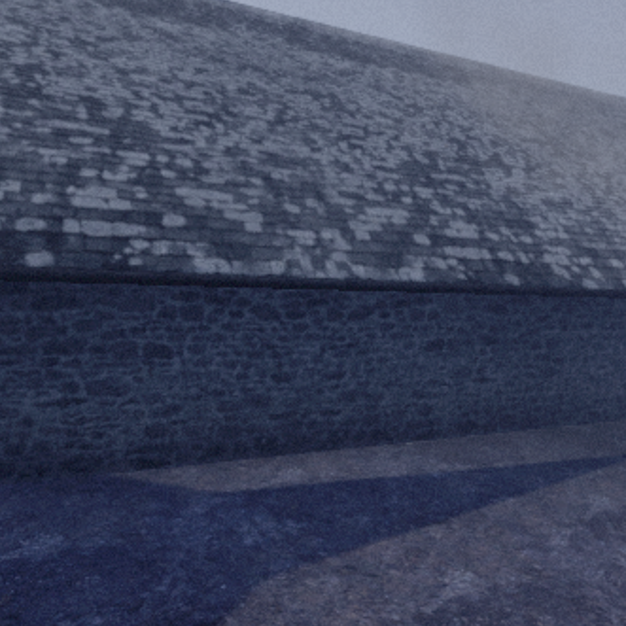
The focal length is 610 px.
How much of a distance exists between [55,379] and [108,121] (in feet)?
14.8

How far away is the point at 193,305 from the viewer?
9.55 m

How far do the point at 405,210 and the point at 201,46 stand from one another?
20.5 feet

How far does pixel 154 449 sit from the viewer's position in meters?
9.79

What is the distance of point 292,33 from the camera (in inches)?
598

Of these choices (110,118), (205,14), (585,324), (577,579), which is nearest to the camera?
(577,579)

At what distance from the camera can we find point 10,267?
851cm

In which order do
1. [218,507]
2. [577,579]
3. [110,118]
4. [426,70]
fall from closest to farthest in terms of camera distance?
1. [577,579]
2. [218,507]
3. [110,118]
4. [426,70]

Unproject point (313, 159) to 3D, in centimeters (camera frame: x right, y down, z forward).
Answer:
(2, -312, 1199)

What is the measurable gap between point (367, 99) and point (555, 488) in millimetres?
9616

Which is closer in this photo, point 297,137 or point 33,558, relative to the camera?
point 33,558

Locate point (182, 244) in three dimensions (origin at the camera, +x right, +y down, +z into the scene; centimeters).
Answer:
(-193, -111, 958)

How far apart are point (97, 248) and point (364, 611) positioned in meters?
5.83

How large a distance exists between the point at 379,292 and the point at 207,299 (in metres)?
2.89

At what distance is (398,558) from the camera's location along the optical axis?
761 centimetres

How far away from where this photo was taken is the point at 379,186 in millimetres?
12034

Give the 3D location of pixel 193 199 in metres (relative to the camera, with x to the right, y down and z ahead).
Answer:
(-1.91, -1.94, 10.23)

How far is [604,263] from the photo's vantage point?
41.6 feet

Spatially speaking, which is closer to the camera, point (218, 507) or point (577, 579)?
point (577, 579)

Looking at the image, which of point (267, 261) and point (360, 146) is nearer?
point (267, 261)

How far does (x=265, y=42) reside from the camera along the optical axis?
1468cm

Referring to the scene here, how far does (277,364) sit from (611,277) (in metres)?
7.56

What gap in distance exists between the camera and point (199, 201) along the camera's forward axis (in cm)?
1025
